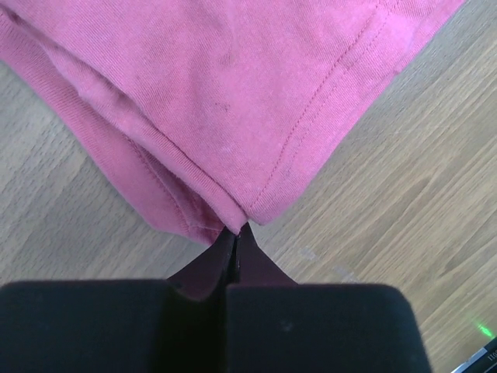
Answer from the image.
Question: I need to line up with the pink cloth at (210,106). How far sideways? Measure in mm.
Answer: 11 mm left

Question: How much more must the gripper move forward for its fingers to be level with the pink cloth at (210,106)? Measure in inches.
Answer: about 1.1 in

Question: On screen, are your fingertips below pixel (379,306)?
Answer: no

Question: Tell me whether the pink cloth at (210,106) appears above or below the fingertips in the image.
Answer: above

